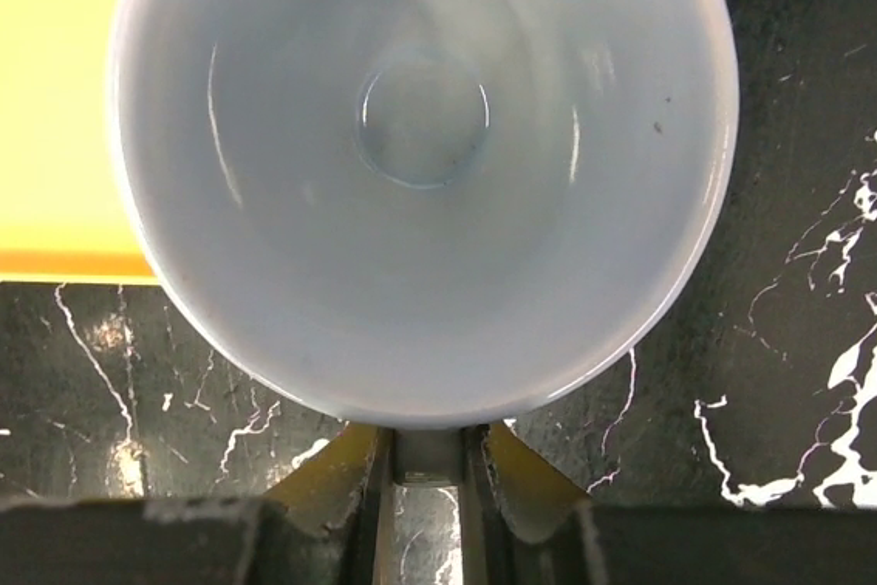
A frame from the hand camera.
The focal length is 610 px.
Input: Estimate how much forward motion is left before the fingertips come level with the yellow tray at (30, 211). Measure in millimeters.
Output: roughly 76 millimetres
Input: Give the lateral move that would center the gripper on the yellow tray. Measure in millimeters.
Output: 134 millimetres left
